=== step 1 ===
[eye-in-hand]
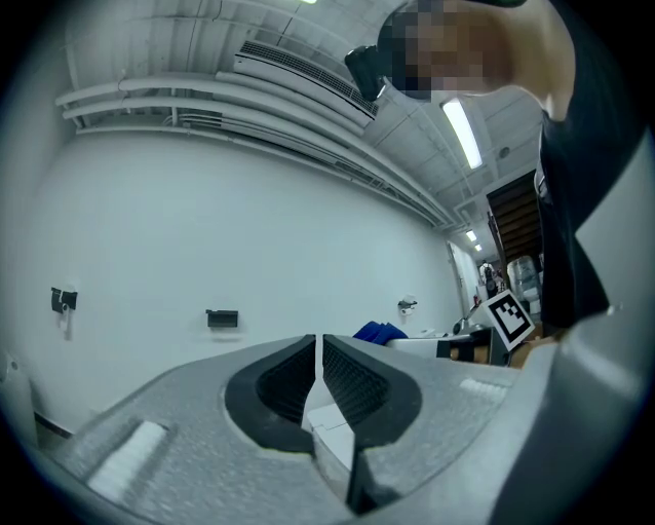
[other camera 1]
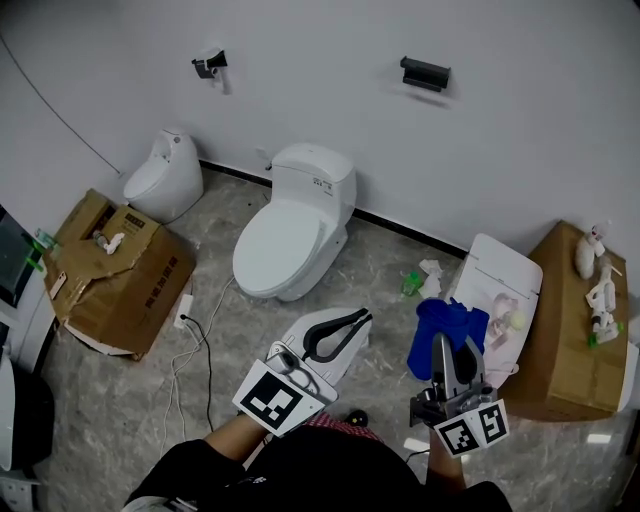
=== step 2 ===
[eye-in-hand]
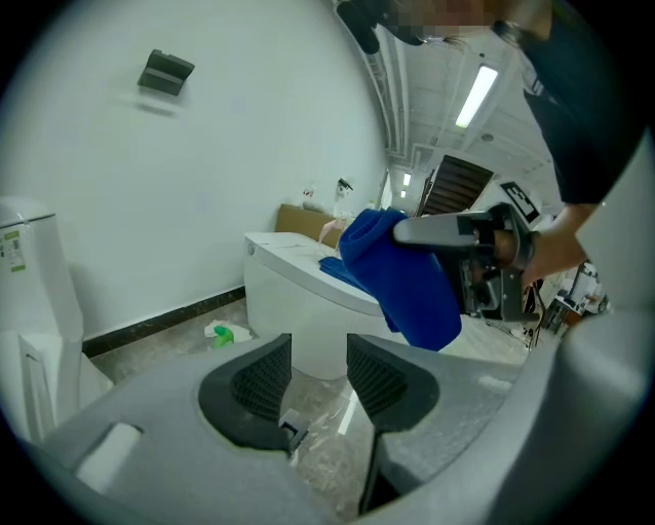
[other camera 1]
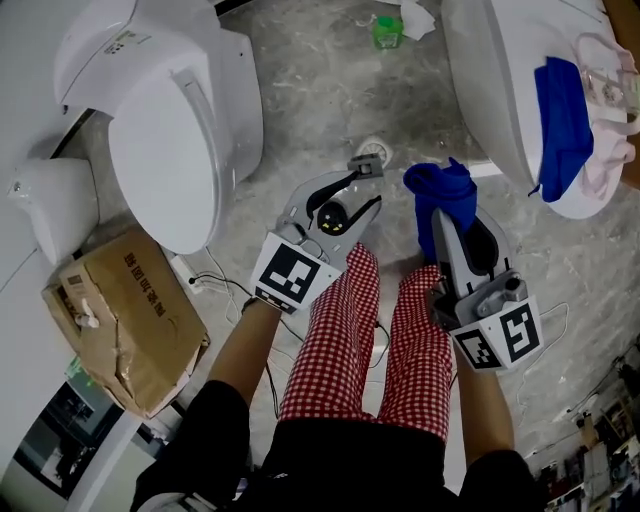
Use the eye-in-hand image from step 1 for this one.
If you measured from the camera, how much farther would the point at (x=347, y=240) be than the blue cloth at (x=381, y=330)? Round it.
By about 1.3m.

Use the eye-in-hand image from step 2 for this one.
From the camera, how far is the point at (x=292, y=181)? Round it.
About 1.0m from the camera.

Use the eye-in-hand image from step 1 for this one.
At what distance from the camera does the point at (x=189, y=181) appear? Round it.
Looks like 0.8m.

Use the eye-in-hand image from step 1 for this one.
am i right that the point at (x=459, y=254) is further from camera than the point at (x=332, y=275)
yes

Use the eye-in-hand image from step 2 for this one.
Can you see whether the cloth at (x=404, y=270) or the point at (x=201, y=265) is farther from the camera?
Farther: the point at (x=201, y=265)

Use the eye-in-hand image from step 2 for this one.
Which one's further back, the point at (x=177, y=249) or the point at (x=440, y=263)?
I'd go with the point at (x=177, y=249).

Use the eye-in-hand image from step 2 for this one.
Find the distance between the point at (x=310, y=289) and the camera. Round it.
0.5m.

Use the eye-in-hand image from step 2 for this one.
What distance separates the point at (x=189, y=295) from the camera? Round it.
It's roughly 0.6m from the lens.

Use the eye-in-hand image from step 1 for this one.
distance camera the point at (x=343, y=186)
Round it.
Around 1.7m.

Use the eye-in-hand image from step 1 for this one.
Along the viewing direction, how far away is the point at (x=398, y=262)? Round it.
Close to 1.9m.

